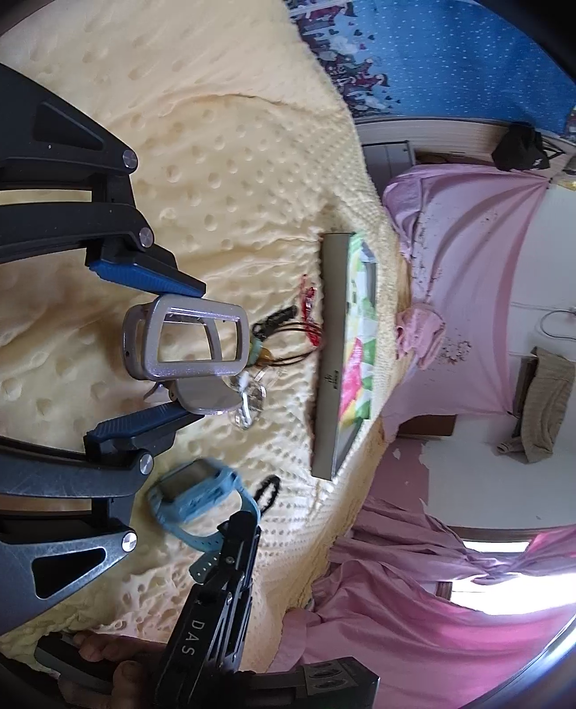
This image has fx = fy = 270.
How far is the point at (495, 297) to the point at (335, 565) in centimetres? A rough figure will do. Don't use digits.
One hundred seventy-seven centimetres

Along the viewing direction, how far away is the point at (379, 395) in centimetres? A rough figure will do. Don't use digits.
Eighty-nine centimetres

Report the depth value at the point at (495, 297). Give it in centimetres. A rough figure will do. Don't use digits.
One hundred twenty-nine centimetres

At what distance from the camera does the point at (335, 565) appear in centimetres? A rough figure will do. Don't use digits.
Seventy-nine centimetres

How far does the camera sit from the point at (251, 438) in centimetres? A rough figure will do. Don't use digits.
Twenty-four centimetres

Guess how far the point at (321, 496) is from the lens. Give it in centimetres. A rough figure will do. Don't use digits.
Forty-six centimetres

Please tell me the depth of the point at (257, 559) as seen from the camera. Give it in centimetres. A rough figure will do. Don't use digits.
Twenty-eight centimetres

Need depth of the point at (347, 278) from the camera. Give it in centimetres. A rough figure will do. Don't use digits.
Thirty centimetres

